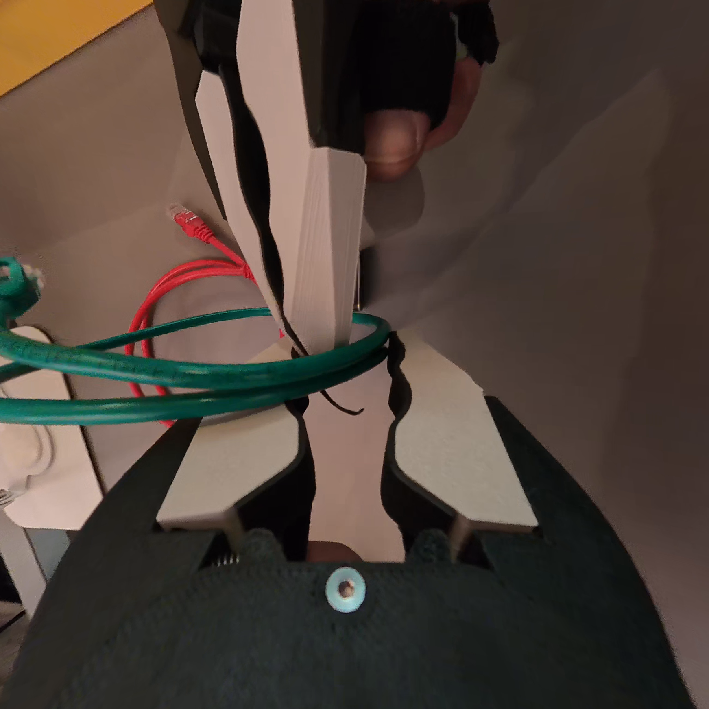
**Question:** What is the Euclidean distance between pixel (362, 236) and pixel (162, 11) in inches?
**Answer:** 5.7

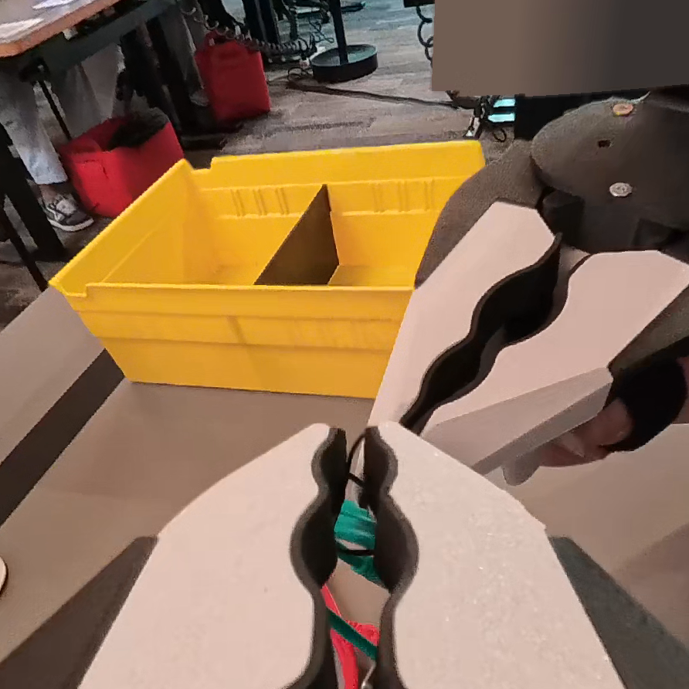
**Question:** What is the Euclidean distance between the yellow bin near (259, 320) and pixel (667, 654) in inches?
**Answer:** 15.3

